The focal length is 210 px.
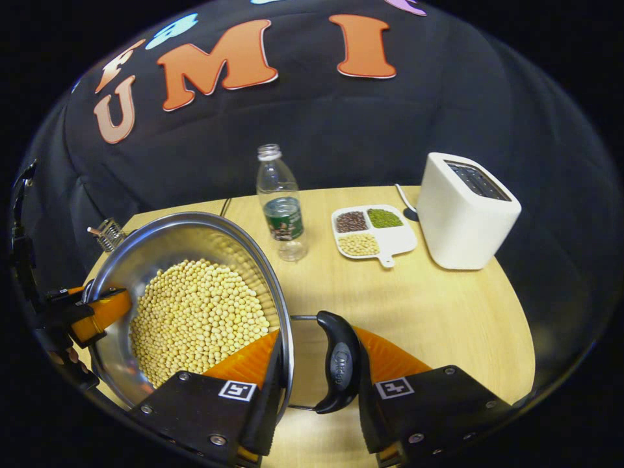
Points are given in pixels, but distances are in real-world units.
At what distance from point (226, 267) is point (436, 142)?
0.623 m

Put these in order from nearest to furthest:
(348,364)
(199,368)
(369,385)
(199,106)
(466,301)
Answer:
1. (369,385)
2. (348,364)
3. (199,368)
4. (466,301)
5. (199,106)

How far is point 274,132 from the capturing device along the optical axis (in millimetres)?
485

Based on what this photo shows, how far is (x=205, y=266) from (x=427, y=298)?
0.822 feet

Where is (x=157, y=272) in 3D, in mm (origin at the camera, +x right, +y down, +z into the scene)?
(-194, 54, 205)

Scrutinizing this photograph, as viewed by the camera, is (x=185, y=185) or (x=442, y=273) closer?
(x=442, y=273)

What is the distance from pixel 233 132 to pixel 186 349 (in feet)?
1.833

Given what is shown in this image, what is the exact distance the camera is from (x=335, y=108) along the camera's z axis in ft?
1.424

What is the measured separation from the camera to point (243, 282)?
19.7 cm

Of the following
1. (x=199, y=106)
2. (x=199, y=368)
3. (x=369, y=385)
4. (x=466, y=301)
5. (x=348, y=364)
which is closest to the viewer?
(x=369, y=385)

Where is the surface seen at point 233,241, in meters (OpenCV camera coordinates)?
(-0.070, 0.007, 0.175)

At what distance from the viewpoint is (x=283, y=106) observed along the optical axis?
1.418ft

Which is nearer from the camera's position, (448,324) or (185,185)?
(448,324)

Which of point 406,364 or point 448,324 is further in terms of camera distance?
point 448,324

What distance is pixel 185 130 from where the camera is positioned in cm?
44.9

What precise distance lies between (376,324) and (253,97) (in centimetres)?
58.2

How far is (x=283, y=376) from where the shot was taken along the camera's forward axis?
0.085m

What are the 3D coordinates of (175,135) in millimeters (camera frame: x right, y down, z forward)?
(-404, -336, 453)

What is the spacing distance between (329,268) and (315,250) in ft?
0.115

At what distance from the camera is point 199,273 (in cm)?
20.5

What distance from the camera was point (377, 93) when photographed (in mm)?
387

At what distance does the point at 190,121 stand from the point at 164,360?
2.027 feet

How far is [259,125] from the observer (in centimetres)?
46.7
